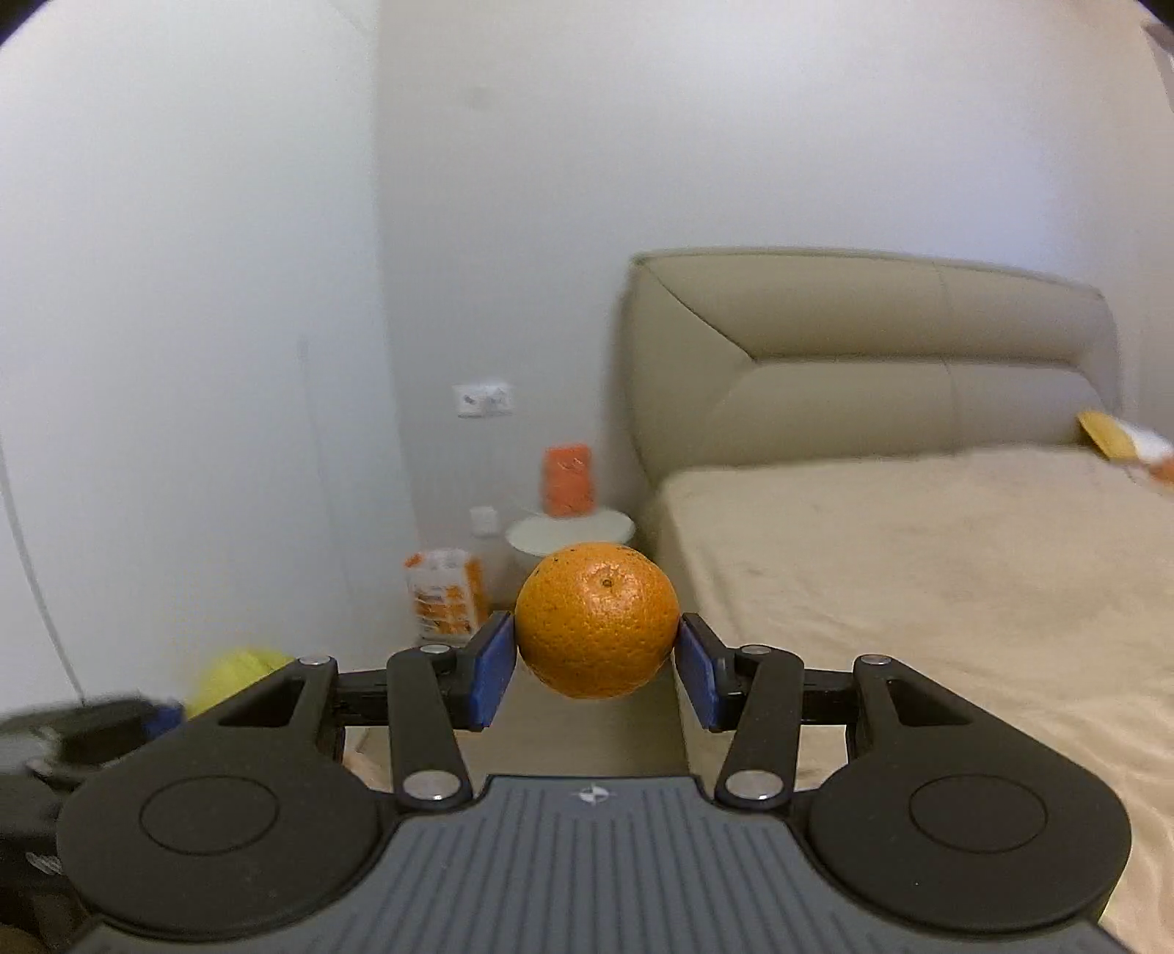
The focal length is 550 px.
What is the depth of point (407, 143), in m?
1.368
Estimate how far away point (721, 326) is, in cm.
134.6
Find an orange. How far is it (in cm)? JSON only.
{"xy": [595, 620], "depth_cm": 12.5}
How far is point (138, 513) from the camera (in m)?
0.613
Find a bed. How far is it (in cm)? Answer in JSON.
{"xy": [954, 588], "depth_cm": 69.2}
